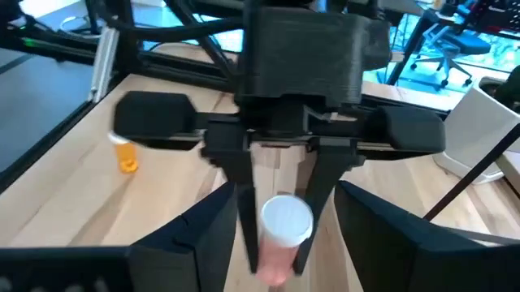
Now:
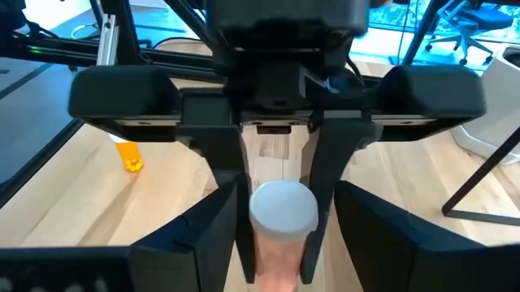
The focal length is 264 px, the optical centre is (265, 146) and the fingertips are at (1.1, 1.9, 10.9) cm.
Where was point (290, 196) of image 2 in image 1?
[291, 209]
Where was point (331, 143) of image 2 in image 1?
[325, 166]
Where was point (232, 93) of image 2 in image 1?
[247, 121]
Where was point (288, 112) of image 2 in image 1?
[291, 137]
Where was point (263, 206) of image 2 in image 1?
[270, 216]
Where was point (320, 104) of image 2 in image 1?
[317, 132]
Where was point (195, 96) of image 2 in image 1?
[216, 122]
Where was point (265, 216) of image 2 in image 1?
[271, 224]
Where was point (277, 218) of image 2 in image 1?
[280, 226]
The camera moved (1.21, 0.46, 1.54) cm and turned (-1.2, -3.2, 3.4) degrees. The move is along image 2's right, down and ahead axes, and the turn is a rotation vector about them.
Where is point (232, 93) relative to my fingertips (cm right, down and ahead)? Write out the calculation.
In image 1: (247, 121)
Lens distortion: small
Corrected for the turn = (247, 121) rotated by (1.2, 3.2, -3.4) degrees = (260, 116)
Shift in x = 260 - 232 = 28 px
Pixels from centre = 260 - 265 = -5 px
Depth = (focal length * move right - pixels from centre * move ahead) / shift = (264 * 1.21 - (-5) * 1.54) / 28 = (319.44 - (-7.7)) / 28 = 327.14 / 28 = 11.7 cm
Right of the camera = (x - centre x) * depth / focal length = (232 - 265) * 11.7 / 264 = -1.5 cm
Down from the camera = (y - centre y) * depth / focal length = (93 - 146) * 11.7 / 264 = -2.3 cm
Offset = (right, down, depth) - fingertips = (-1.5, -2.3, 11.7) - (1.1, 1.9, 10.9) = (-2.6, -4.2, 0.8) cm
Would closing now pinch that exact spot? no
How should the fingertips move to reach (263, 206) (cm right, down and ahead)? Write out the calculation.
In image 1: (270, 216)
Lens distortion: small
Corrected for the turn = (270, 216) rotated by (1.2, 3.2, -3.4) degrees = (289, 209)
Shift in x = 289 - 263 = 26 px
Pixels from centre = 289 - 265 = 24 px
Depth = (focal length * move right - pixels from centre * move ahead) / shift = (264 * 1.21 - 24 * 1.54) / 26 = (319.44 - 36.96) / 26 = 282.48 / 26 = 10.9 cm
Right of the camera = (x - centre x) * depth / focal length = (263 - 265) * 10.9 / 264 = -0.1 cm
Down from the camera = (y - centre y) * depth / focal length = (206 - 146) * 10.9 / 264 = 2.5 cm
Offset = (right, down, depth) - fingertips = (-0.1, 2.5, 10.9) - (1.1, 1.9, 10.9) = (-1.2, 0.6, 0.0) cm
Would closing now pinch that exact spot? yes
